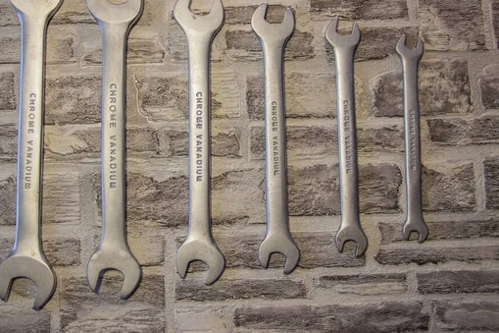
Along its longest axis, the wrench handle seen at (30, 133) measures 5.4 in.
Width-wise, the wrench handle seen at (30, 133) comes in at 0.5 in.
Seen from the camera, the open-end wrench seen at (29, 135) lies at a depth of 17.5 in.
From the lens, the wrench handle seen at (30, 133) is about 17.5 in away.
